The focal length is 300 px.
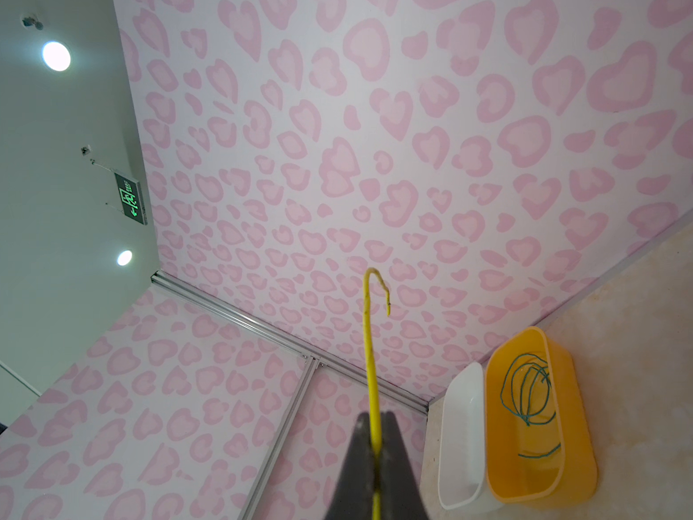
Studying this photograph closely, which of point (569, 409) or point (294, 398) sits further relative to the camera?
point (294, 398)

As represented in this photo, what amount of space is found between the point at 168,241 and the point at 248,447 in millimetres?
576

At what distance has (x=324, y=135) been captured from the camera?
54.0cm

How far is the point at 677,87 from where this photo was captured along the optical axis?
1.060 ft

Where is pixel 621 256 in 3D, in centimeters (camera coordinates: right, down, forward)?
(47.0, -0.5, 46.3)

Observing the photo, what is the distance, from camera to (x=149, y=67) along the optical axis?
0.587 meters

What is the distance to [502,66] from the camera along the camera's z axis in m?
0.379

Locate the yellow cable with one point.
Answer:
(369, 360)

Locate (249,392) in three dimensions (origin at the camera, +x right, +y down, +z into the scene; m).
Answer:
(-0.274, 0.357, 0.884)

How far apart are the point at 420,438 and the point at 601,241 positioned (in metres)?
0.748

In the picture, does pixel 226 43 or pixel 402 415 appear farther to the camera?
pixel 402 415

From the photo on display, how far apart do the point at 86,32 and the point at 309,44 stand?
5.602ft

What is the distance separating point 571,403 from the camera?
0.394 metres

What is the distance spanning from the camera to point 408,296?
2.306 ft

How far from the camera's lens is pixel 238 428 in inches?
32.58

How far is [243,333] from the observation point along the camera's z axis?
981mm

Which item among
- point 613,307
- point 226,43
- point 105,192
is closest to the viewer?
point 613,307

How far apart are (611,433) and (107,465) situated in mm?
982
